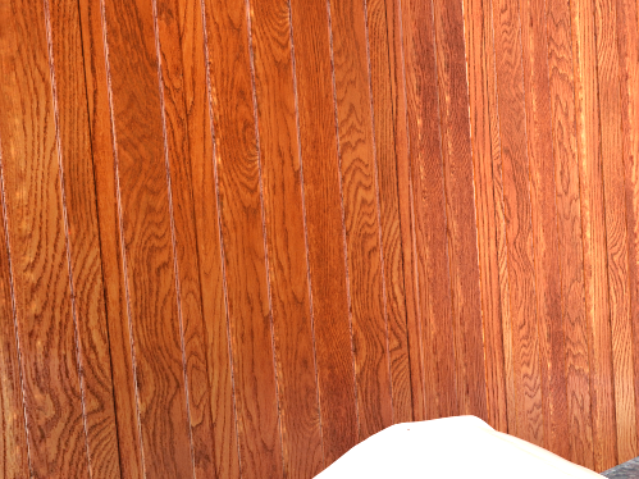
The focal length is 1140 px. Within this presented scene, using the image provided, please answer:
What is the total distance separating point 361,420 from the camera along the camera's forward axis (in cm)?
265

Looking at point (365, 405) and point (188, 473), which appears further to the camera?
point (365, 405)

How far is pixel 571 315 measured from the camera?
3.23m

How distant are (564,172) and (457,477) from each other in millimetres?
1860

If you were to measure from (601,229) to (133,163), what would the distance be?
163cm

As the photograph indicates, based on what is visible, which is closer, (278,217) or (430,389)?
(278,217)

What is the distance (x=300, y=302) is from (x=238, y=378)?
0.76ft

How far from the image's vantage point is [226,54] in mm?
2381

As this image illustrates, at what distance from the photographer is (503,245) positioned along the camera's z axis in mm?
3015

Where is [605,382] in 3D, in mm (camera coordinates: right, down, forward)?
(852, 426, 3346)

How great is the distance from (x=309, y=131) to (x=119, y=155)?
0.50 meters

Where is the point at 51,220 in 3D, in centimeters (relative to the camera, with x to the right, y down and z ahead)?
(-49, -3, 211)

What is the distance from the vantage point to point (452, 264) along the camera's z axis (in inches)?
113

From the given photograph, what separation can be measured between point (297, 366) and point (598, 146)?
4.30ft

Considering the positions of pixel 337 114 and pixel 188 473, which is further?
pixel 337 114

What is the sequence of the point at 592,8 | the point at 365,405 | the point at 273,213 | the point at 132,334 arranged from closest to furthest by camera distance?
1. the point at 132,334
2. the point at 273,213
3. the point at 365,405
4. the point at 592,8

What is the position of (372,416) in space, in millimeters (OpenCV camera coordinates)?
(125, 419, 2673)

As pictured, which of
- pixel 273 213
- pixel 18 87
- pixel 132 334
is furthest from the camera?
pixel 273 213

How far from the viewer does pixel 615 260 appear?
3.38 metres

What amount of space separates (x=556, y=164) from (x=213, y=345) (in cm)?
128

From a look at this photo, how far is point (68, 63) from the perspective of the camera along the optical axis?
213 cm

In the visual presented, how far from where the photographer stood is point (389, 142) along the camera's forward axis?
271 cm

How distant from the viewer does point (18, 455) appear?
206cm
